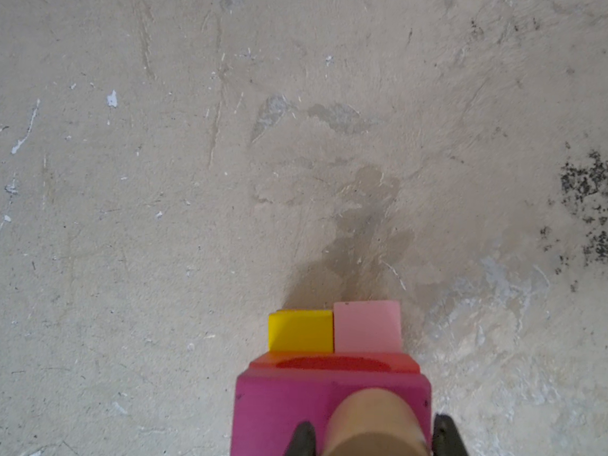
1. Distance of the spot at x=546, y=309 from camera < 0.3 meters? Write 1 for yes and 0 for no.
1
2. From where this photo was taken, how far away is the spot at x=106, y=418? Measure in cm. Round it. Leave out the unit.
19
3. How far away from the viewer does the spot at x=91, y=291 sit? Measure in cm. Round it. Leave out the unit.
20
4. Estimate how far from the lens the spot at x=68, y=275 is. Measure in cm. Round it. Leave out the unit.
21
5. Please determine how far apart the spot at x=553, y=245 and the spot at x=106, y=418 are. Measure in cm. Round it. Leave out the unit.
24
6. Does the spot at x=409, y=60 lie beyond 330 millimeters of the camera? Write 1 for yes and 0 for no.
0
